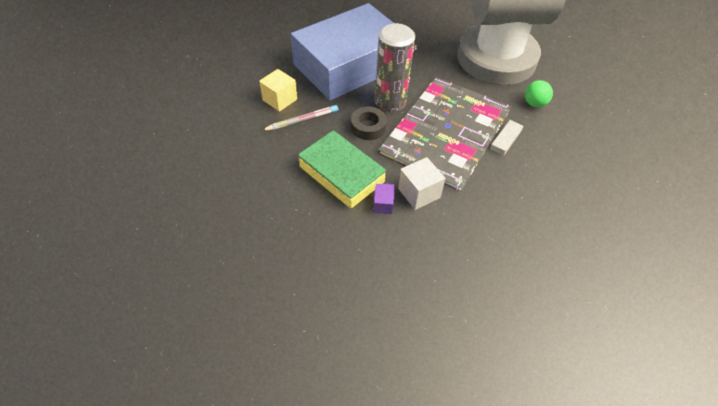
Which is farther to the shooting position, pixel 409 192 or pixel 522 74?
pixel 522 74

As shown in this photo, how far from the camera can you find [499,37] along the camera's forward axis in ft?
2.709

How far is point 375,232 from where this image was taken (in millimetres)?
679

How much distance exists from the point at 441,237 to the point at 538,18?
0.394 metres

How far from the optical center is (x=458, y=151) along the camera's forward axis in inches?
29.89

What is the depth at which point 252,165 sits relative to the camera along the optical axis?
2.443 ft

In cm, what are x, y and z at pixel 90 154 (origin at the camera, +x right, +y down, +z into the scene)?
(-40.2, -7.3, 74.9)

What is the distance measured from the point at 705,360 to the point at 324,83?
643mm

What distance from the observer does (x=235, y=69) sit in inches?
34.45

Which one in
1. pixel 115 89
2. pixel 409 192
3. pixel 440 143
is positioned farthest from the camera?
pixel 115 89

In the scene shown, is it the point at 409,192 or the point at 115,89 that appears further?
the point at 115,89

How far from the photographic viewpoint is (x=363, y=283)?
633mm

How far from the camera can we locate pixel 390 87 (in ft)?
2.545

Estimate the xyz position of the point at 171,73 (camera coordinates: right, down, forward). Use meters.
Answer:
(-0.324, -0.223, 0.863)

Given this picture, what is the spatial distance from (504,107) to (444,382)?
1.519ft

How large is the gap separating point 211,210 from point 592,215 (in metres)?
0.535

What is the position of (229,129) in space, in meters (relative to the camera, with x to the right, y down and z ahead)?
(-0.204, -0.116, 0.788)

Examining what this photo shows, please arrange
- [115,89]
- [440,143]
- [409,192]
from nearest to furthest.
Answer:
[409,192]
[440,143]
[115,89]

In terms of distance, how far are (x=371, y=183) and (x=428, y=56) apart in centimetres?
33.8

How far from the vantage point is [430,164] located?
0.696 m

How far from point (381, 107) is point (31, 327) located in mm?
566

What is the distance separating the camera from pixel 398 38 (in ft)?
2.357
